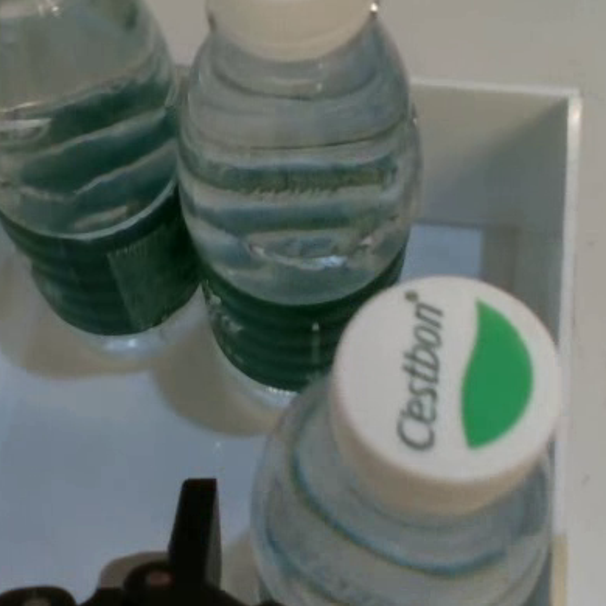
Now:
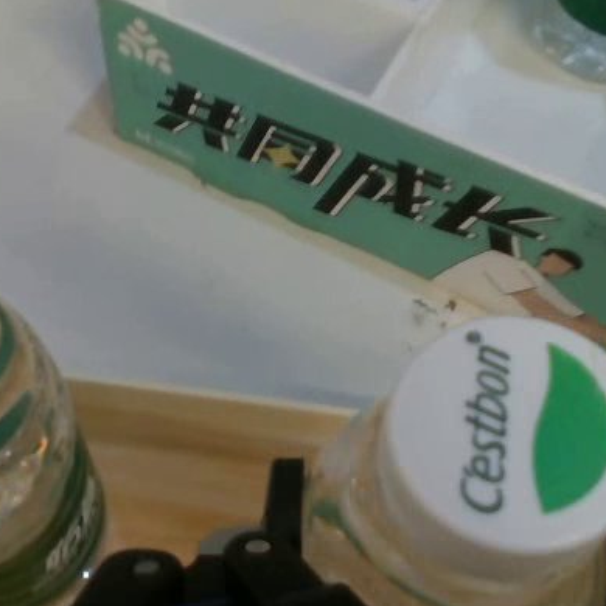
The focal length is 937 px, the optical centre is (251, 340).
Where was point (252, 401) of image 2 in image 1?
out of view
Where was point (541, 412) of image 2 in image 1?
moved
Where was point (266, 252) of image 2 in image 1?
out of view
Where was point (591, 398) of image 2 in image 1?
moved
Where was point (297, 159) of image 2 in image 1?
out of view
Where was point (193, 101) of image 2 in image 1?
out of view
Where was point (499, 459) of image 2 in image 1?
moved
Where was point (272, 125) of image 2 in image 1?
out of view
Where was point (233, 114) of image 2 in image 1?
out of view
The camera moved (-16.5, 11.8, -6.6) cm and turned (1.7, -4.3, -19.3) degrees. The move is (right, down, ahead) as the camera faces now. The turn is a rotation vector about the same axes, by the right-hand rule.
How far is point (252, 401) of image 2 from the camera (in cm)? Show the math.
In image 1: out of view, so can't triangulate
Depth ≈ 32.8 cm
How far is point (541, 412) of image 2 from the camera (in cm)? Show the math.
In image 1: it moved, so can't triangulate
Depth ≈ 12.8 cm
